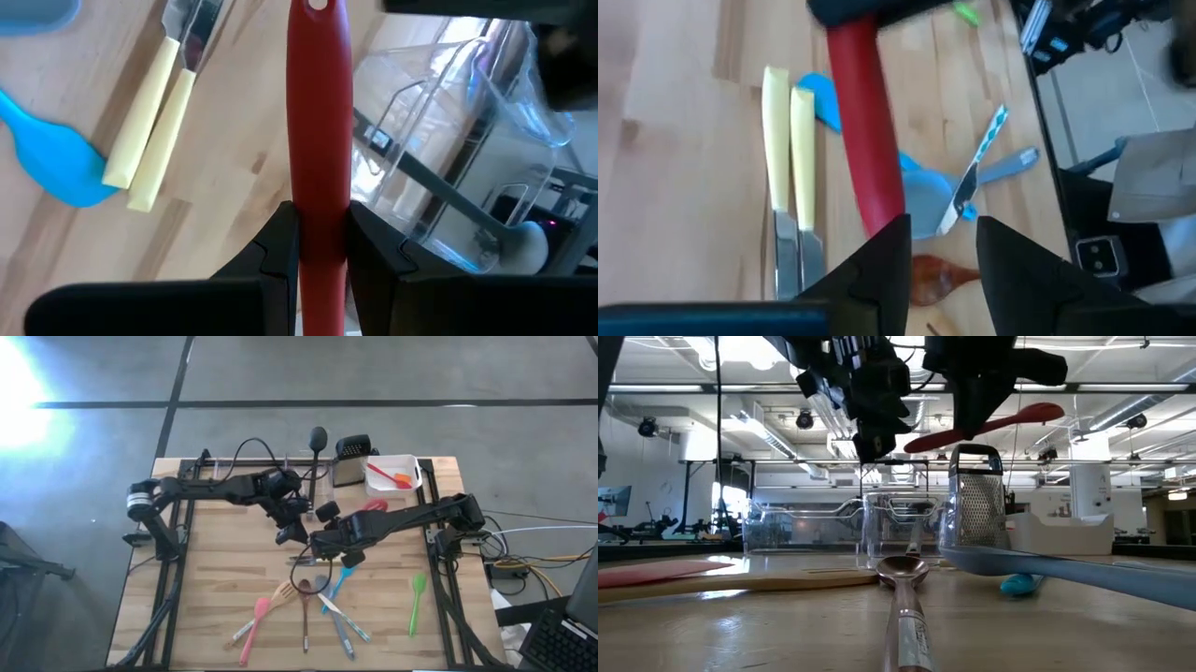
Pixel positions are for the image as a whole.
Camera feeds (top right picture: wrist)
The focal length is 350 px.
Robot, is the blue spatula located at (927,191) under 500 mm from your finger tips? yes
